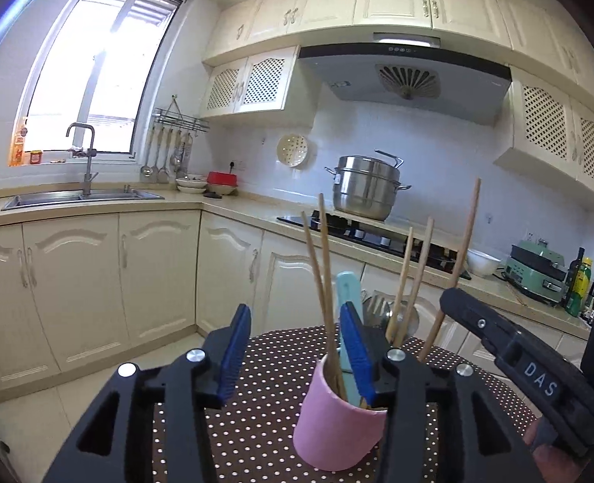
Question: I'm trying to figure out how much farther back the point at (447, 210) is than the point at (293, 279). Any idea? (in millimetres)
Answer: 159

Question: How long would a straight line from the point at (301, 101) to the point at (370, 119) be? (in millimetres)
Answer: 399

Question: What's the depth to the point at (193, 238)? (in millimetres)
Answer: 1078

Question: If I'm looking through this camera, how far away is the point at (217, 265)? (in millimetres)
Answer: 1068

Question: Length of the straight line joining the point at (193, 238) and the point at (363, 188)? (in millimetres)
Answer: 806

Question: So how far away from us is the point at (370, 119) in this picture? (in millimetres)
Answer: 1165

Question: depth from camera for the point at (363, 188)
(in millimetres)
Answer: 906

